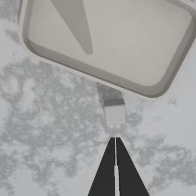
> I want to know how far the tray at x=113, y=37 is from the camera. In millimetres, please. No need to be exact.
~151 mm
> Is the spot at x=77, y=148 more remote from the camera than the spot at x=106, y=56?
yes
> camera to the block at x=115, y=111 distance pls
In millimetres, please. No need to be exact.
~155 mm
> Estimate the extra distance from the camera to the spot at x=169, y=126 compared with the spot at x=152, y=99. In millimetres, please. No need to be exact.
~24 mm
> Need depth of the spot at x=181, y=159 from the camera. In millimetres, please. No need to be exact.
~196 mm
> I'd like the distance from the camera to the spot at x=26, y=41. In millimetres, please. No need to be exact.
~154 mm
